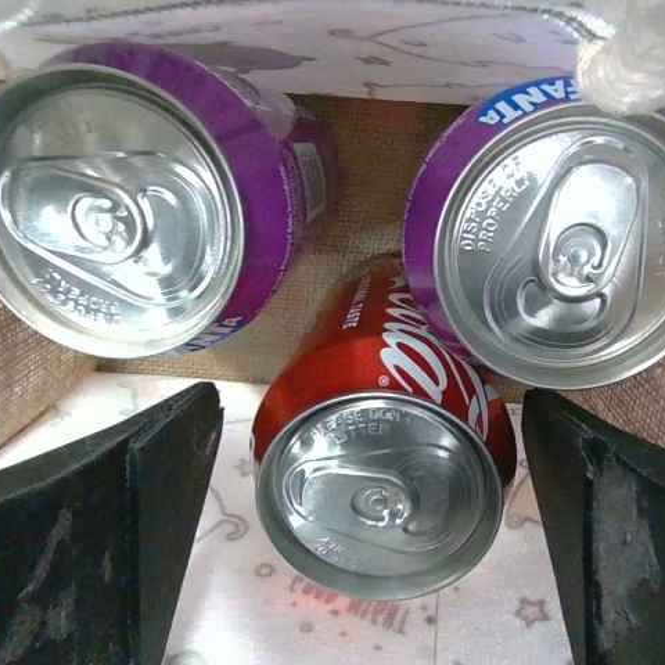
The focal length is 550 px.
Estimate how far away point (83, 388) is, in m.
0.215
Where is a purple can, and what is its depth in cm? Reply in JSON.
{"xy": [143, 193], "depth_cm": 9.9}
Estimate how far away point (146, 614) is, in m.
0.100
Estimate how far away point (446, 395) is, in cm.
11.2
